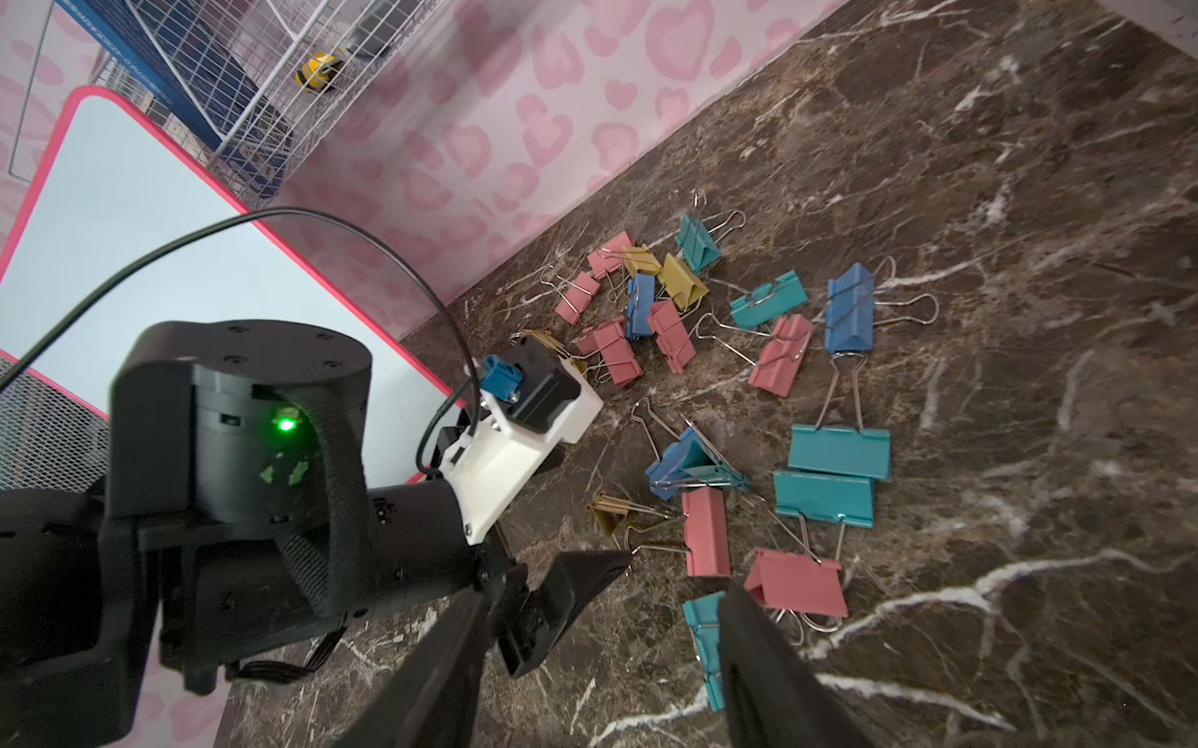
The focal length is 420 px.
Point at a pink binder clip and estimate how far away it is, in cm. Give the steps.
Position in the image: (676, 344)
Endpoints: (656, 303), (685, 365)
Size in the image = √((685 - 656)² + (365 - 303)²) = 68 px
Real size ≈ 5.5 cm
Depth = focal length · real size / size in the image = 420 · 5.5 / 68 = 34.0 cm
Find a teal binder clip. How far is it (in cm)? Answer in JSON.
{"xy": [775, 297], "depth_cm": 30.4}
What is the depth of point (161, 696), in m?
0.599
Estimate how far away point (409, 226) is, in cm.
60.4
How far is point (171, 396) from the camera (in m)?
0.138
